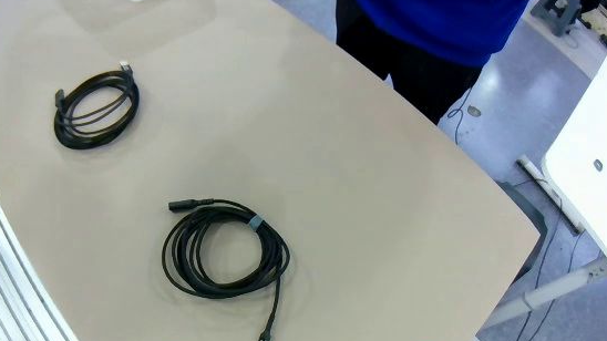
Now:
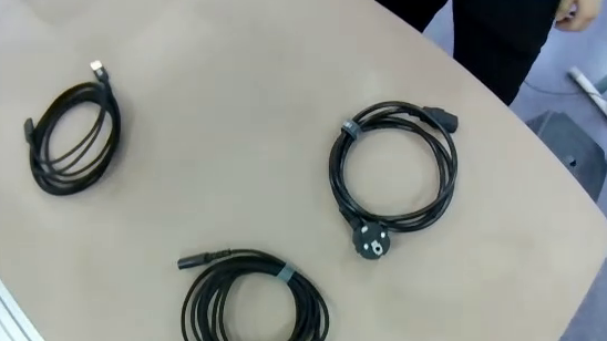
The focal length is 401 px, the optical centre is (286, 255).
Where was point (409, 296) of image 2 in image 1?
[356, 251]
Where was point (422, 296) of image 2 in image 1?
[368, 253]
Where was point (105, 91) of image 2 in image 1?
[129, 81]
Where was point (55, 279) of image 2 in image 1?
[56, 211]
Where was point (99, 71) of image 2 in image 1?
[125, 67]
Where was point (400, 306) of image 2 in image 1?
[349, 258]
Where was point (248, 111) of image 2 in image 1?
[239, 109]
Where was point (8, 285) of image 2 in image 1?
[9, 214]
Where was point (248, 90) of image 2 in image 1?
[241, 96]
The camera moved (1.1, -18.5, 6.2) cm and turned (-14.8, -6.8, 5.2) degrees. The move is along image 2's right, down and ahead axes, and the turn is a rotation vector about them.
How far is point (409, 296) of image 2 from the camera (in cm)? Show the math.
Same point in image 1: (356, 251)
Lens distortion: small
With the camera's turn undone = (356, 251) rotated by (14.8, 6.8, -5.2) degrees = (405, 134)
Disparity in y = 134 - 296 = -162 px
Pixels from centre = 134 - 255 = -121 px
Depth = (focal length * move down - pixels from centre * move ahead) / disparity = (401 * (-18.5) - (-121) * 6.2) / (-162) = (-7418.5 - (-750.2)) / (-162) = -6668.3 / (-162) = 41.2 cm
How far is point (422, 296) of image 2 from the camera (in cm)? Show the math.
Same point in image 1: (368, 253)
Lens distortion: too large to triangulate
Estimated depth: about 41.0 cm
